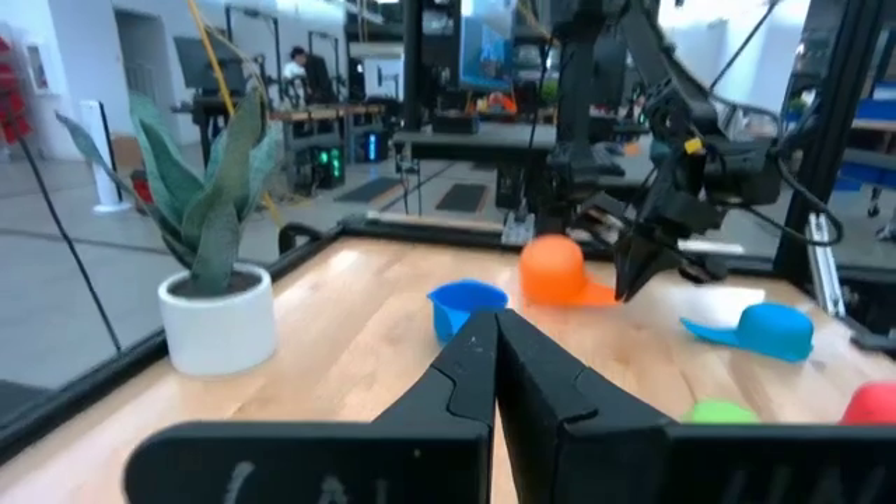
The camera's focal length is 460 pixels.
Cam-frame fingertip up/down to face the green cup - down
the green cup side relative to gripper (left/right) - right
